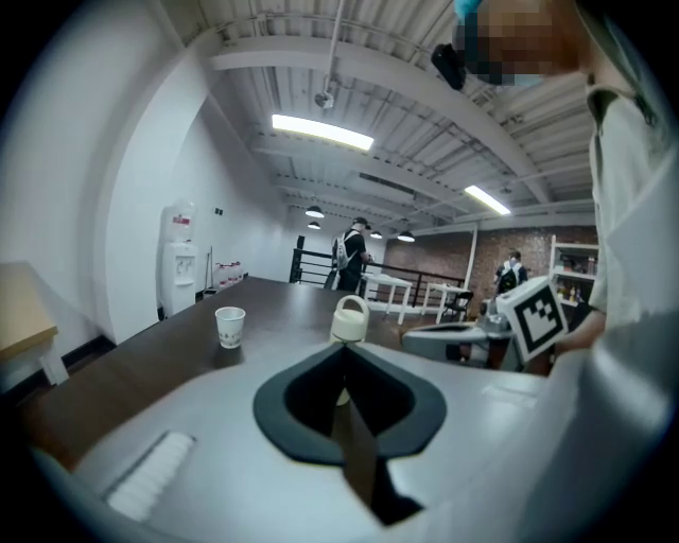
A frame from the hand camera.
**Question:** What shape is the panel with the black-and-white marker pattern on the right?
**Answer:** Roughly square

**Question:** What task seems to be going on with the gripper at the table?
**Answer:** Reaching for a bottle

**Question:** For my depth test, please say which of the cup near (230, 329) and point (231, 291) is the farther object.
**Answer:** Point (231, 291) is the more distant one.

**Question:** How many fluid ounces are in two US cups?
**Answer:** Two US cups contain 16 US fluid ounces.

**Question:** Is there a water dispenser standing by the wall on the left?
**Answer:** Yes, a white water dispenser stands by the left wall.

